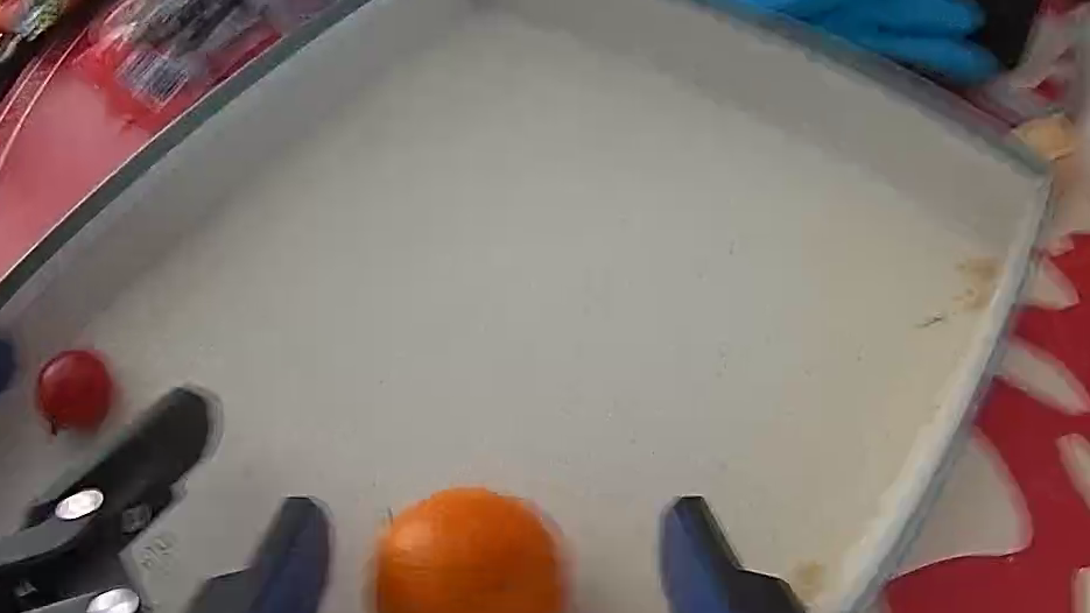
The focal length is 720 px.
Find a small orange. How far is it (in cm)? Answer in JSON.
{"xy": [470, 585], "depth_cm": 11.0}
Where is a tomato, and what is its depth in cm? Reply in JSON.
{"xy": [76, 389], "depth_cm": 16.6}
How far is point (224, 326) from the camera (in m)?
0.185
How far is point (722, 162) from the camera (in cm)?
18.8
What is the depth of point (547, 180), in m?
0.194
